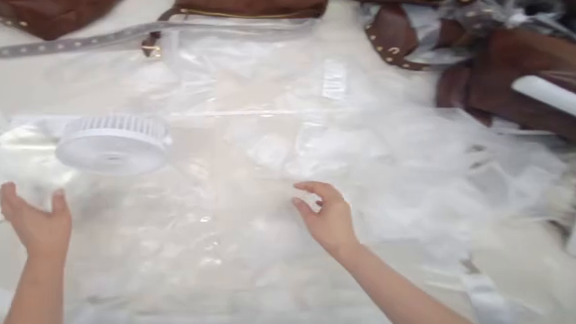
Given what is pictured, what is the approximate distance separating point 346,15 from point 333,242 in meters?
0.651

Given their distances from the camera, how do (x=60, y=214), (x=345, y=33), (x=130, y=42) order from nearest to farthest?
(x=60, y=214)
(x=130, y=42)
(x=345, y=33)

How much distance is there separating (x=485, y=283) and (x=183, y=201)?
0.543m

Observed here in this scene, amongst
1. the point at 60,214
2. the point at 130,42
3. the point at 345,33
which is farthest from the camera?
the point at 345,33

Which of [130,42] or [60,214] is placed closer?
[60,214]

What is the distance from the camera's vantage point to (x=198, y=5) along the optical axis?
2.001 feet

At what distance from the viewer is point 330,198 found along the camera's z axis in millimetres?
503

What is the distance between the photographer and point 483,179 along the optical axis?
0.662 metres

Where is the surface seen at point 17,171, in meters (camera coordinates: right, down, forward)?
(-0.493, 0.031, 0.489)

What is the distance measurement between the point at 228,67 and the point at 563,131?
2.076ft

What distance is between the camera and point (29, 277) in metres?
0.343

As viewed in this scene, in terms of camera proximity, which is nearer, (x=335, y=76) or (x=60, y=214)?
(x=60, y=214)

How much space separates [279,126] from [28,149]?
490 millimetres

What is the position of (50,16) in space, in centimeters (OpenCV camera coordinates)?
(-47.8, -39.2, 50.1)

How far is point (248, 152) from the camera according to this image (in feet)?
2.059

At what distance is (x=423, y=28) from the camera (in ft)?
2.295

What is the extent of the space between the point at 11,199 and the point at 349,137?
1.977 ft

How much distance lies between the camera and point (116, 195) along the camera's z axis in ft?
1.775

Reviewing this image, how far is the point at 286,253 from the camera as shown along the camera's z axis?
23.31 inches

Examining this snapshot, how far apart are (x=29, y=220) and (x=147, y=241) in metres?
0.204

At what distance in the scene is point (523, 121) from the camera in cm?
66.9

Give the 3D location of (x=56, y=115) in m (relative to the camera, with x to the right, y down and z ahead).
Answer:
(-0.449, -0.117, 0.520)
